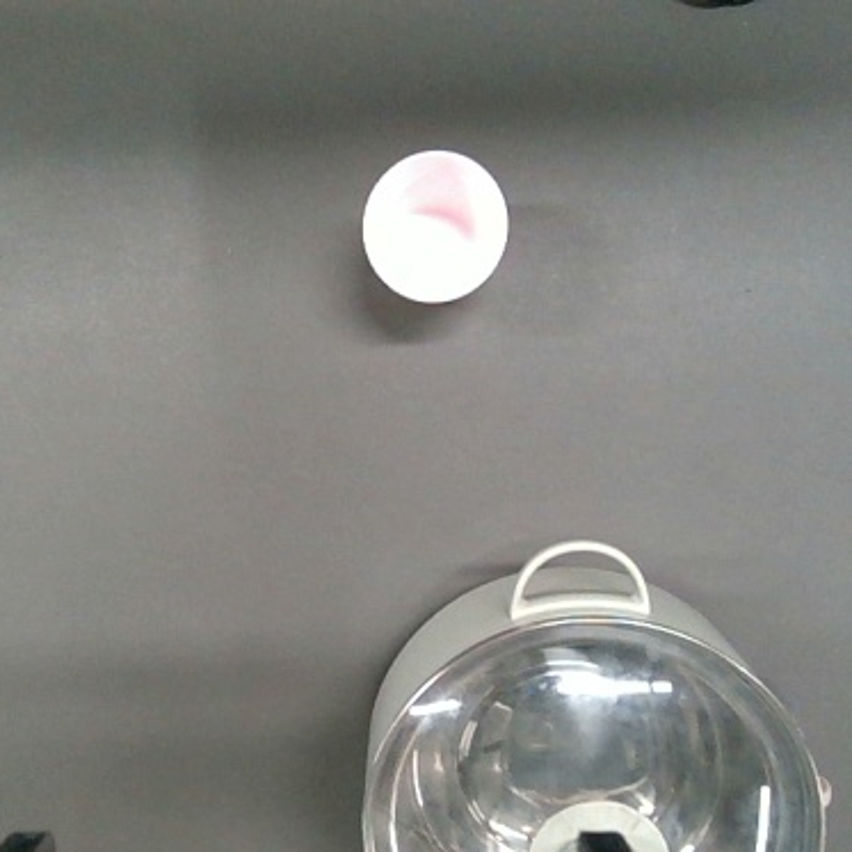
i wonder if the cup is wider than 3cm
Yes or no?
yes
Say the depth of the cup.
49.8cm
